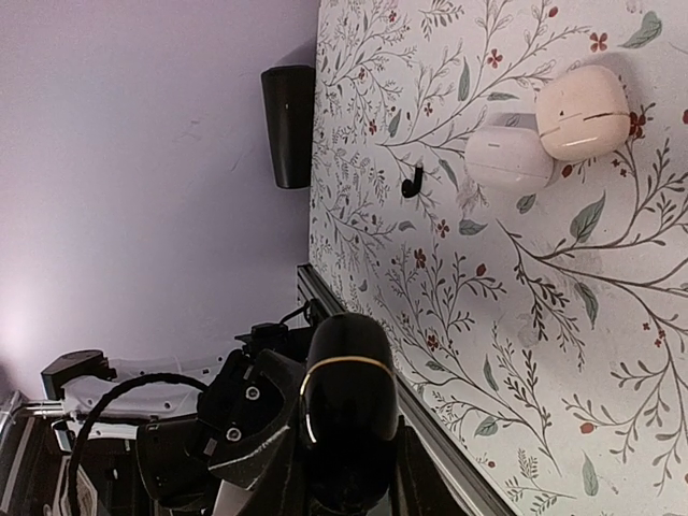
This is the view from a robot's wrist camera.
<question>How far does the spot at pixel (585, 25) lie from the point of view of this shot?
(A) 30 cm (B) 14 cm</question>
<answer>B</answer>
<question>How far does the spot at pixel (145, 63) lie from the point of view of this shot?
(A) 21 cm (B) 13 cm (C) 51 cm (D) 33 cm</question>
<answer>C</answer>
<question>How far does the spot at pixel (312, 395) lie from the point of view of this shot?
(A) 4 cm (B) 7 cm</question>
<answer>B</answer>
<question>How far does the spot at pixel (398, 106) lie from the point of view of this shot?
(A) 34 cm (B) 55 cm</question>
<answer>A</answer>
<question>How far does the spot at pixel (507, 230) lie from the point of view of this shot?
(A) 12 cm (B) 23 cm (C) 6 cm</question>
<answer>B</answer>
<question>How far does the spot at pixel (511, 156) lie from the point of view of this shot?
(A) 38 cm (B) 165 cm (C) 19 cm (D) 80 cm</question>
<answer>C</answer>
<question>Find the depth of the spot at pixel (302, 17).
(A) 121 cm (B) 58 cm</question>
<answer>B</answer>
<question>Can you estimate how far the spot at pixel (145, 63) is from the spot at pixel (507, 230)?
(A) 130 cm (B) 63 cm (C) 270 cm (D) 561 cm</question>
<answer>B</answer>
